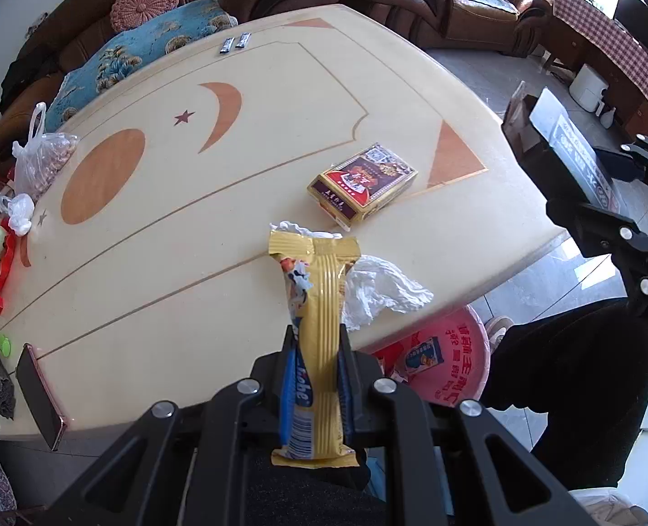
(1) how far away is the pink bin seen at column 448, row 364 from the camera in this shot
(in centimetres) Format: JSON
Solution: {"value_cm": 51.0}
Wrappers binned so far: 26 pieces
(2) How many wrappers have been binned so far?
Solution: So far, 26 pieces have been binned.
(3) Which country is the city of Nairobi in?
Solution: Nairobi is in Kenya.
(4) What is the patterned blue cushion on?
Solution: The patterned blue cushion is on the brown sofa.
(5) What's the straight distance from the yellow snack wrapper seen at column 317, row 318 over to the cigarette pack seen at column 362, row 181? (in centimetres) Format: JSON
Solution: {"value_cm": 19.2}
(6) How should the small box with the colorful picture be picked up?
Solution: Grip it gently by its opposite sides so the thin cardboard isn't crushed.
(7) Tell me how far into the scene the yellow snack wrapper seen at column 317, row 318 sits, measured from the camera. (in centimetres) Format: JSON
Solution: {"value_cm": 10.3}
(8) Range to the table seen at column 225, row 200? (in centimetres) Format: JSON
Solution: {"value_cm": 29.8}
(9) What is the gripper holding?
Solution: It is holding a yellow snack wrapper between its jaws.
